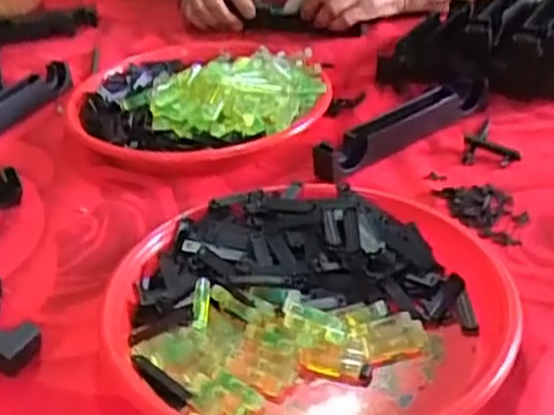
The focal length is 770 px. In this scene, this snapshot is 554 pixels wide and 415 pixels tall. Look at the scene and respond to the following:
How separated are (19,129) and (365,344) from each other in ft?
1.45

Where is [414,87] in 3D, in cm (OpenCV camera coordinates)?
(13.6, -11.9, 78.4)

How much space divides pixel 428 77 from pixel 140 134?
319 mm

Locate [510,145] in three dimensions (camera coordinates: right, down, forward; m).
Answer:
(0.201, -0.053, 0.689)

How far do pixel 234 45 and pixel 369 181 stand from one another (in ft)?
0.96

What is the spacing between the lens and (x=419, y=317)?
0.50 meters

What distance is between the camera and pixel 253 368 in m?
0.46

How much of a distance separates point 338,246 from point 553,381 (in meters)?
0.15

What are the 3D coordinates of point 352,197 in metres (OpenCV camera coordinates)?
(0.054, -0.007, 0.565)

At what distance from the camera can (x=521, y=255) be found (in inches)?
22.02

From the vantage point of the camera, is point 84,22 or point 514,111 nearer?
point 514,111

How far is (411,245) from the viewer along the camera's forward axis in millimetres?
544

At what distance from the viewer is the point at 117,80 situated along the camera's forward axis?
76.3 cm

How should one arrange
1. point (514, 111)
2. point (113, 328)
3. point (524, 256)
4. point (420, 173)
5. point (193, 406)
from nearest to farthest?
point (193, 406), point (113, 328), point (524, 256), point (420, 173), point (514, 111)

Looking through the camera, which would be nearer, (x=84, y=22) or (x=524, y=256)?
(x=524, y=256)

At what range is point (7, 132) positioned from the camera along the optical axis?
74.3 centimetres

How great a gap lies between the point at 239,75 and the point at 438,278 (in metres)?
0.28

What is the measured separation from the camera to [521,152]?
681mm

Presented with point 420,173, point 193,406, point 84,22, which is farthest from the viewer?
point 84,22

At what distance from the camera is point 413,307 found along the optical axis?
20.09 inches

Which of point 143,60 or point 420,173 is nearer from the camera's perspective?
point 420,173

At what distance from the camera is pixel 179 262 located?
0.53 m

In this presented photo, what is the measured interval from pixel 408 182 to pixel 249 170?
0.13 m
